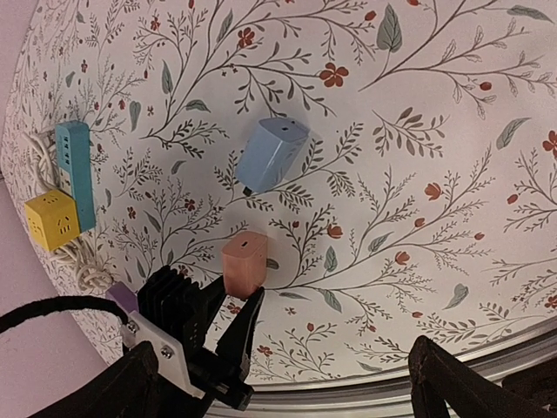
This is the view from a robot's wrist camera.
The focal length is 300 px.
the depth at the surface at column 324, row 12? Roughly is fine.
7 in
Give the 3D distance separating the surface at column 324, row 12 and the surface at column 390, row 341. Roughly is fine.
11 in
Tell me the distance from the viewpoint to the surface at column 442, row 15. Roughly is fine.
6 in
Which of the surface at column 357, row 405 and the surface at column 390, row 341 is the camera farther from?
the surface at column 357, row 405
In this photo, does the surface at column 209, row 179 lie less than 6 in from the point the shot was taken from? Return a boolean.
false
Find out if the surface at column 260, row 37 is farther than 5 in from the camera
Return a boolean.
true
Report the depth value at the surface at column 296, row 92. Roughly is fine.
8 in
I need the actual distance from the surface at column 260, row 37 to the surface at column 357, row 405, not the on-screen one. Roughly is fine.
15 in
